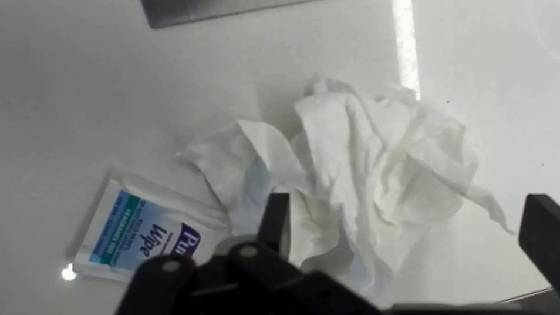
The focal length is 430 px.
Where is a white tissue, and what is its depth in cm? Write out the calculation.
Position in the image: (374, 169)
Endpoints: (302, 98), (391, 277)
Size in pixels = √((391 − 302)² + (277 − 98)²) = 200 px
Real size ≈ 9.0 cm
Depth = focal length × real size / size in pixels = 430 × 9.0 / 200 = 19.4 cm
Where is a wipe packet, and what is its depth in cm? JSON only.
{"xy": [149, 224], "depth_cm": 19.8}
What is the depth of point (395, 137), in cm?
18.8
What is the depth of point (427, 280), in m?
0.24
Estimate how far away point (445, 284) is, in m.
0.24
